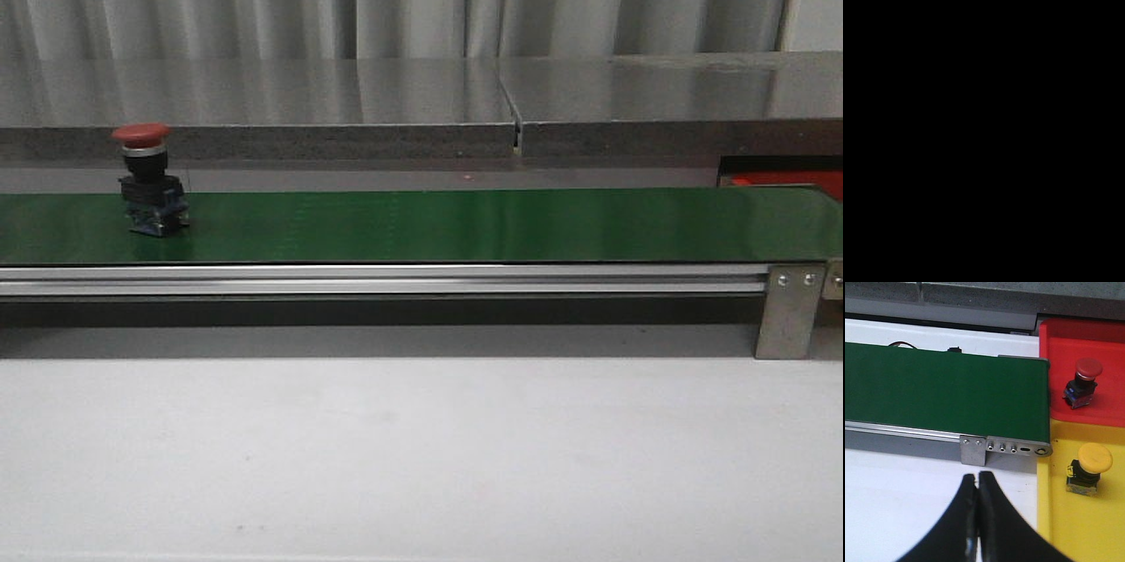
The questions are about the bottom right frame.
Hey, is the yellow button near 1091,466 within 400 mm of your fingertips right now?
(1) No
(2) Yes
-> (2) Yes
How much further along its pointing direction must the tool tip go to reach the level of the red button near 1084,379?
(1) 314 mm
(2) 1091 mm
(3) 585 mm
-> (1) 314 mm
Is the red button near 1084,379 located at the right of the gripper, in this picture?
(1) Yes
(2) No
-> (1) Yes
